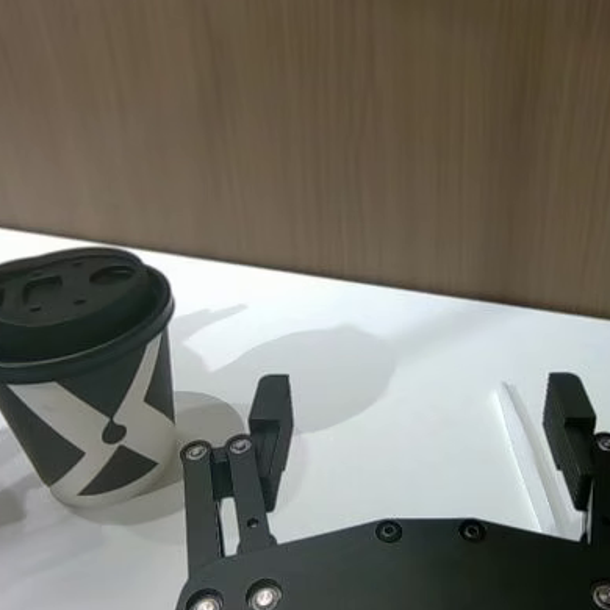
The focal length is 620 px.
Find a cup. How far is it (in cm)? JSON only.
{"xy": [61, 330], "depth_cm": 24.2}
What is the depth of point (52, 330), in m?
0.241
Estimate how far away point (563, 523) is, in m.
0.286
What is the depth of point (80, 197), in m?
0.535
